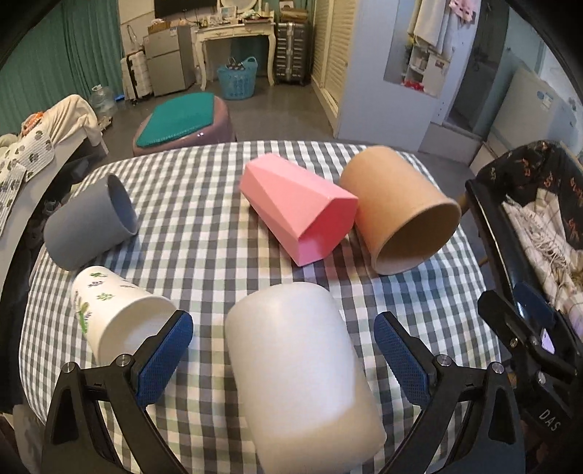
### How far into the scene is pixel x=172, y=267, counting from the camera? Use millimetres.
183

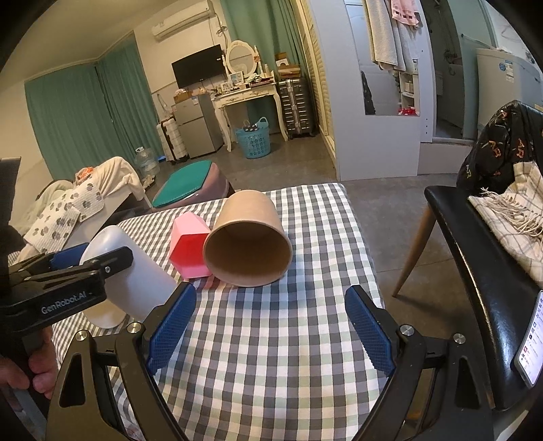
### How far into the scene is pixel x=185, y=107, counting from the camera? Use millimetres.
2113

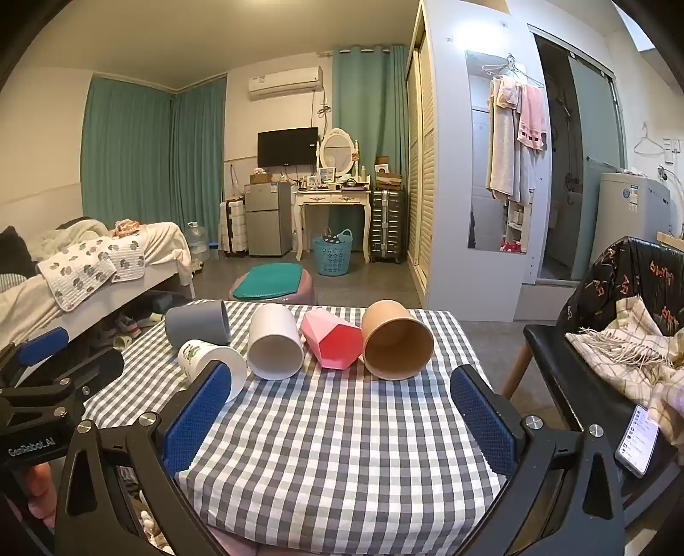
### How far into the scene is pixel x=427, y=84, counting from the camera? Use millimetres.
1272

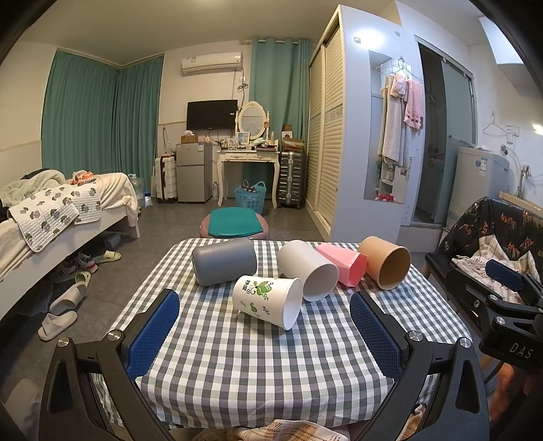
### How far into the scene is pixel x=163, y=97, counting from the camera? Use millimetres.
2450

